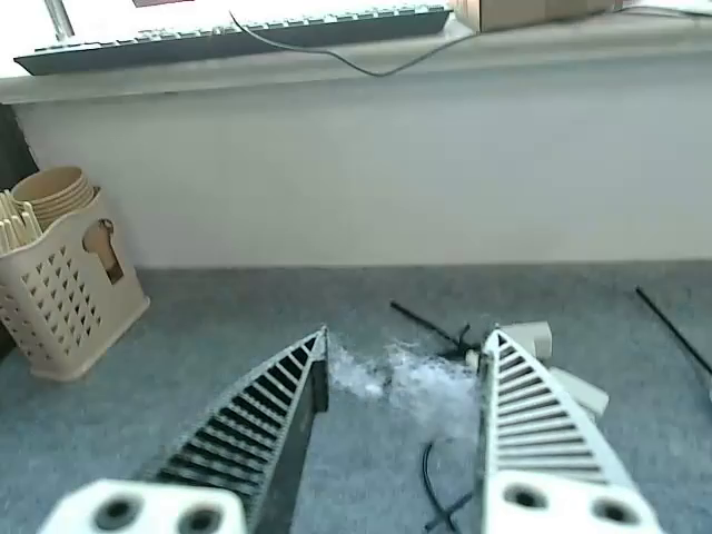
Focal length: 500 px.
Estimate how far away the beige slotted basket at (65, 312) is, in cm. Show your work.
True size: about 14.3 cm
Edges: (38, 240), (109, 346)
Size in pixels = sqrt((109 - 38)^2 + (346 - 240)^2) = 128 px
Distance from the camera = focal length * true size / size in pixels = 500 * 14.3 / 128 = 55.9 cm
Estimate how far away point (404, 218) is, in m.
0.61
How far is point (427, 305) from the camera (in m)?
0.57
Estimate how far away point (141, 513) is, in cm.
7.1
